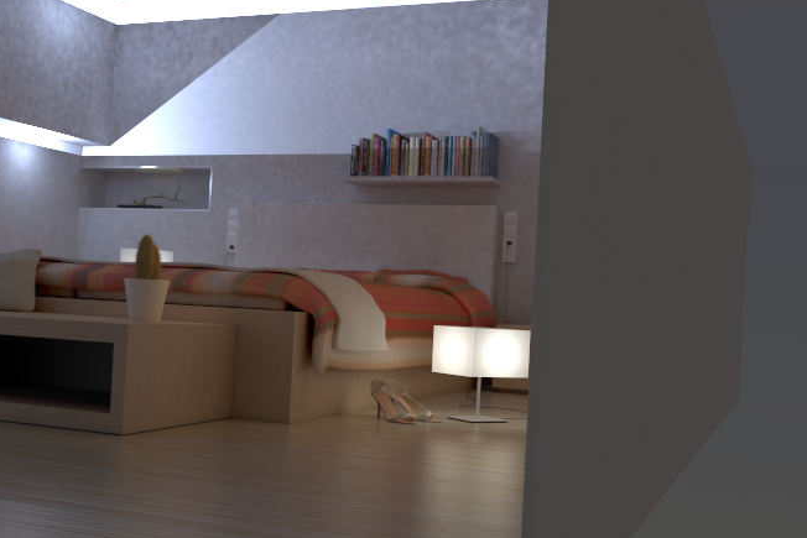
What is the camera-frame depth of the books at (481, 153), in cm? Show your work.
Opposite edges: (483, 129), (481, 176)
Real size parallel to the image plane: about 27.1 cm
Apparent size = sqrt((483 - 481)^2 + (176 - 129)^2) = 47 px
Focal length: about 1100 px
Depth = focal length * real size / apparent size = 1100 * 27.1 / 47 = 634.3 cm
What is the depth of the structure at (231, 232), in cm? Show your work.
Opposite edges: (233, 206), (230, 253)
Real size parallel to the image plane: about 30.2 cm
Apparent size = sqrt((233 - 230)^2 + (253 - 206)^2) = 47 px
Depth = focal length * real size / apparent size = 1100 * 30.2 / 47 = 706.8 cm
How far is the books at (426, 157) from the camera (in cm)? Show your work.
Opposite edges: (428, 132), (426, 175)
Real size parallel to the image plane: about 25.2 cm
Apparent size = sqrt((428 - 426)^2 + (175 - 132)^2) = 43 px
Depth = focal length * real size / apparent size = 1100 * 25.2 / 43 = 644.7 cm
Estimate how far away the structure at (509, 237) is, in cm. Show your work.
Opposite edges: (510, 211), (508, 263)
Real size parallel to the image plane: about 29.8 cm
Apparent size = sqrt((510 - 508)^2 + (263 - 211)^2) = 52 px
Depth = focal length * real size / apparent size = 1100 * 29.8 / 52 = 630.4 cm
